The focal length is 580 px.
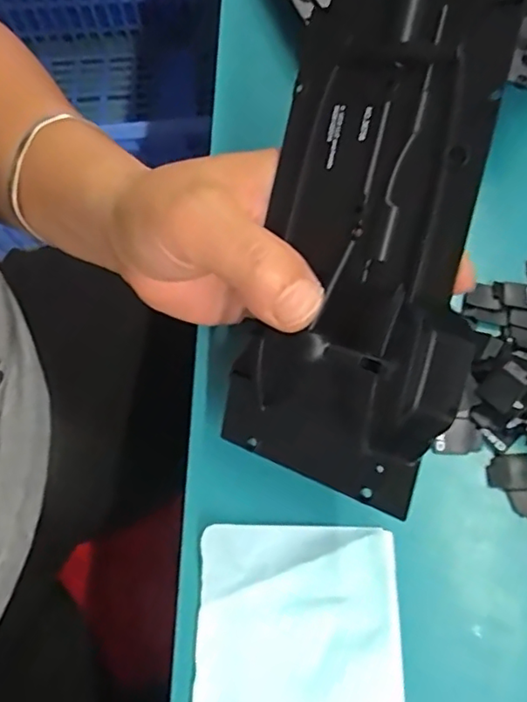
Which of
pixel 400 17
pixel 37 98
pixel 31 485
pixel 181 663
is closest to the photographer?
pixel 400 17

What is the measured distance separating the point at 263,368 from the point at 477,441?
97 mm

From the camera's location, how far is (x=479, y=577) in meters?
0.215

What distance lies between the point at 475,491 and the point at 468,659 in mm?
56

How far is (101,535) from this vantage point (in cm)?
48.1

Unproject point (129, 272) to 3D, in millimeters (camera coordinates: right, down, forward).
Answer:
(-53, -31, 227)

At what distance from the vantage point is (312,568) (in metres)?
0.216

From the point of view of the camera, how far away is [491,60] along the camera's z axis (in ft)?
0.494

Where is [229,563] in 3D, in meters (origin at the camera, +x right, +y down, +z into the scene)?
(-0.012, 0.076, 0.216)

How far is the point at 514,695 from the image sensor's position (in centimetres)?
20.4

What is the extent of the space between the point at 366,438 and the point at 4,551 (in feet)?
0.763

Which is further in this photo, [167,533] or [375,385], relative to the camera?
[167,533]

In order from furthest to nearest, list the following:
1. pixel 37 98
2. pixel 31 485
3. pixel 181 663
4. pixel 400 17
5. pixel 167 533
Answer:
pixel 167 533 > pixel 31 485 > pixel 37 98 > pixel 181 663 > pixel 400 17

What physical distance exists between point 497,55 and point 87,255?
0.183m

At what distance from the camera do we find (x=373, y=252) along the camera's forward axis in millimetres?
173

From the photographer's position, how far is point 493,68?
15.0 centimetres

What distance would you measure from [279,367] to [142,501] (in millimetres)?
335

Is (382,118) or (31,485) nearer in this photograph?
(382,118)

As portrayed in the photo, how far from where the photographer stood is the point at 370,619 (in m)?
0.207

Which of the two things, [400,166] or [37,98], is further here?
[37,98]

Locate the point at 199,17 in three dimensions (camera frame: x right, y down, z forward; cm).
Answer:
(-12.9, -67.0, 110.7)

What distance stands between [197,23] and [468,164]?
3.781ft

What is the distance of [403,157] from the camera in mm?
165
